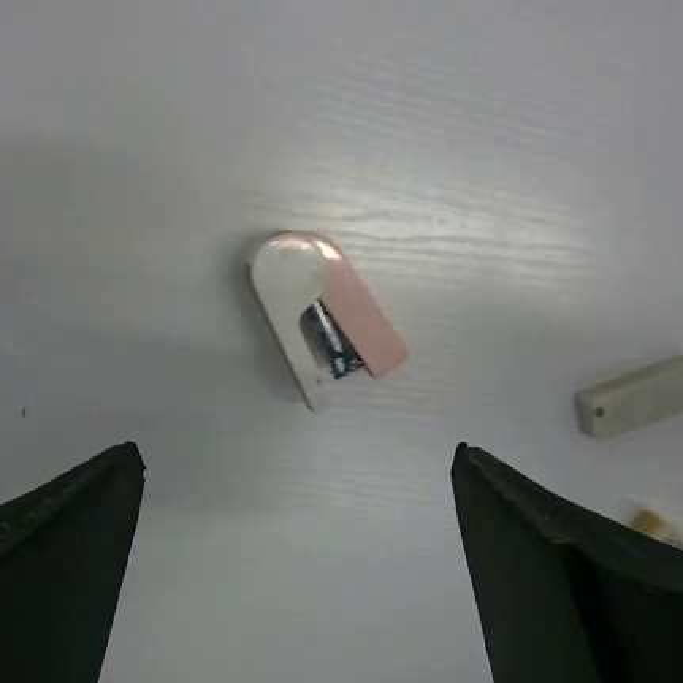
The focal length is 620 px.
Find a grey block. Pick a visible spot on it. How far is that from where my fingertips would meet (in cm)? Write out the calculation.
Where the fingertips would meet: at (294, 459), depth ≈ 14.9 cm
Grey block: at (650, 395), depth ≈ 26.3 cm
Ahead = object depth - fingertip depth = 26.3 - 14.9 = 11.4 cm
Right of the fingertips ≈ 14.6 cm
Down from the fingertips ≈ -1.3 cm
Total distance = √(ahead² + right² + down²) = √(11.4² + 14.6² + (-1.3)²) = 18.6 cm
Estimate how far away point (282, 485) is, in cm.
25.4
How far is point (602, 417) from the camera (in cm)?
26.1
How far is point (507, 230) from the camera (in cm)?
24.5
